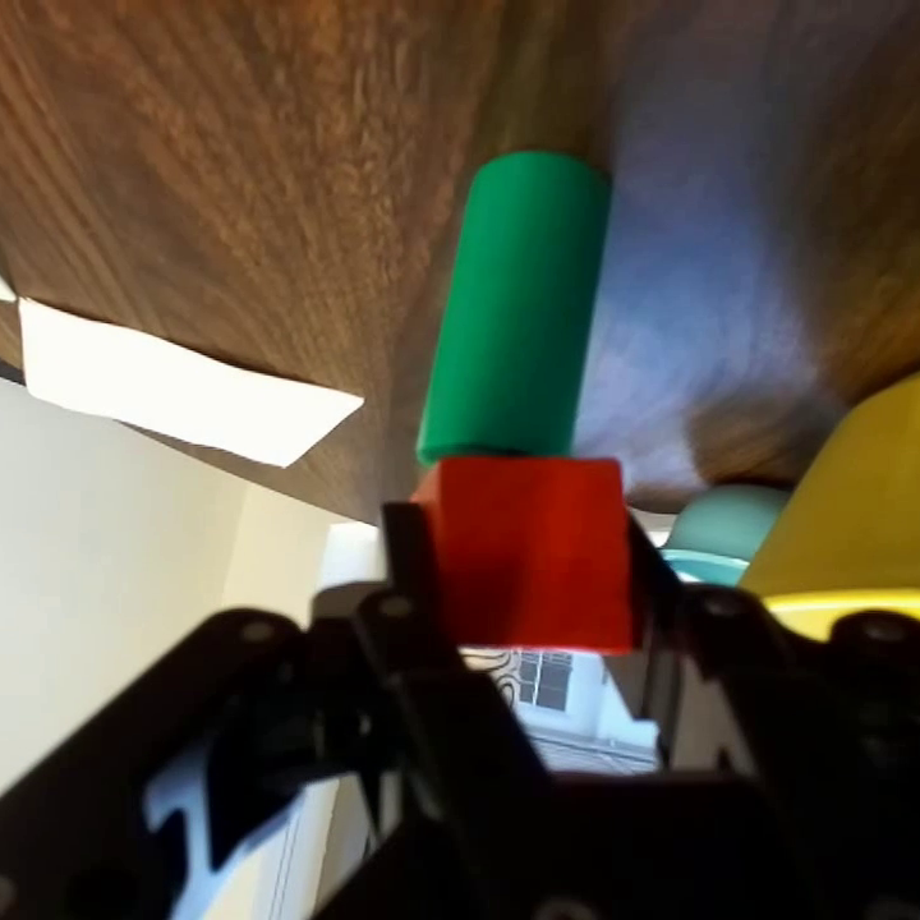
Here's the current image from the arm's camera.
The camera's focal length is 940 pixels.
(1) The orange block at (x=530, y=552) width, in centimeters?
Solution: 3.0 cm.
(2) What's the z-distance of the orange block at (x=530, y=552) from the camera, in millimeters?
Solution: 143 mm.
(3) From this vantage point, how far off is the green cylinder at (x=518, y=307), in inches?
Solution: 6.8 in.
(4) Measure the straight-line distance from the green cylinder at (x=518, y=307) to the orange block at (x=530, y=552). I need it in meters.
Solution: 0.053 m.
